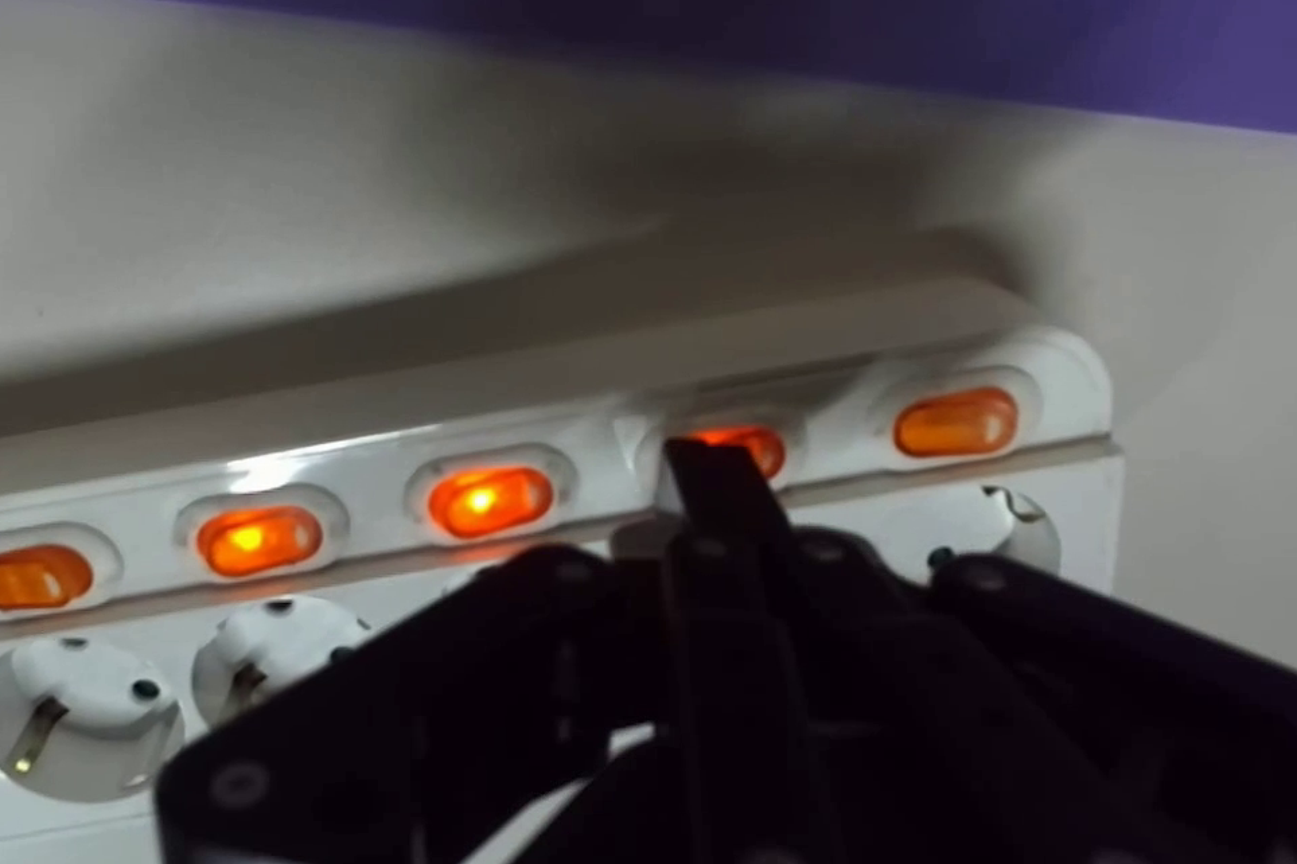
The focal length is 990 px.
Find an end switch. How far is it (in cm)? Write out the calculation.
Pixel: (957, 420)
Opposite edges: (892, 429), (1019, 418)
Size in the image = √((1019 - 892)² + (429 - 418)²) = 127 px
Real size ≈ 2.3 cm
Depth = focal length · real size / size in the image = 990 · 2.3 / 127 = 17.9 cm
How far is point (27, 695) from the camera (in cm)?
18.8
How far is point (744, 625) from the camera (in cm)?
10.3
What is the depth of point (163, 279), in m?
0.19
